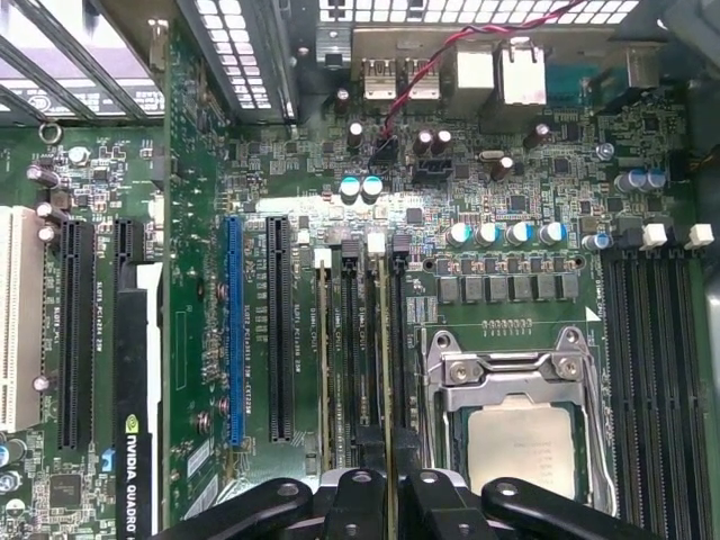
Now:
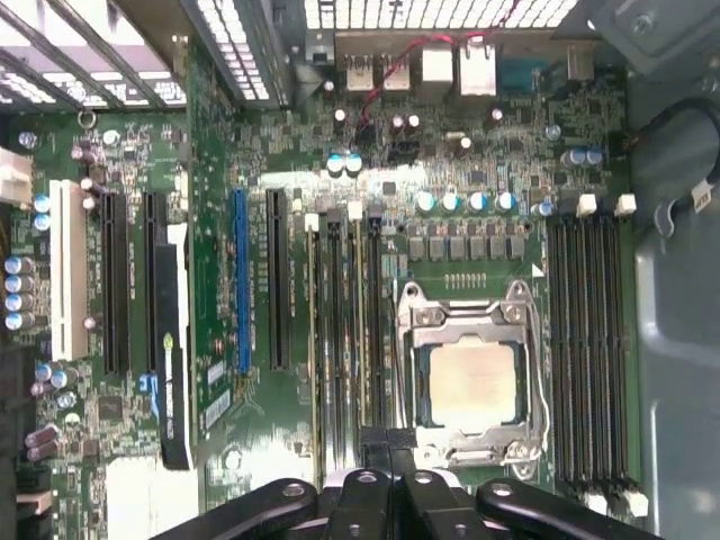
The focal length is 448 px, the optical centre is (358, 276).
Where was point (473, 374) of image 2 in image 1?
[521, 444]
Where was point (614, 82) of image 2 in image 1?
[672, 95]
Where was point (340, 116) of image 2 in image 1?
[356, 130]
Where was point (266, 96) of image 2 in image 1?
[267, 104]
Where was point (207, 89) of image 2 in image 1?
[194, 90]
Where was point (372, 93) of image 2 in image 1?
[396, 102]
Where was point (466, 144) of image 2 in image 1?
[507, 164]
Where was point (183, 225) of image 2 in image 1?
[158, 265]
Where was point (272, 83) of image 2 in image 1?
[276, 89]
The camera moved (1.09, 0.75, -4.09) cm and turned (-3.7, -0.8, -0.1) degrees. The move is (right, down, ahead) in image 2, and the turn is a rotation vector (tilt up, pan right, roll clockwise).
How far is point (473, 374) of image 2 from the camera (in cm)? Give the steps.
Match in image 1: (521, 444)
Lens distortion: small
Corrected for the turn = (521, 444) rotated by (3.7, 0.8, 0.1) degrees = (524, 413)
Disparity in x = 524 - 473 = 51 px
Pixels from centre = 524 - 358 = 166 px
Depth = (focal length · move right - pixels from centre · move ahead) / disparity = (448 · 1.09 - 166 · (-4.09)) / 51 = (488.32 - (-678.94)) / 51 = 1167.26 / 51 = 22.9 cm
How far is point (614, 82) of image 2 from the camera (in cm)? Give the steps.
Match in image 1: (672, 95)
Lens distortion: small
Corrected for the turn = (672, 95) rotated by (3.7, 0.8, 0.1) degrees = (691, 59)
Disparity in x = 691 - 614 = 77 px
Pixels from centre = 691 - 358 = 333 px
Depth = (focal length · move right - pixels from centre · move ahead) / disparity = (448 · 1.09 - 333 · (-4.09)) / 77 = (488.32 - (-1361.97)) / 77 = 1850.29 / 77 = 24.0 cm
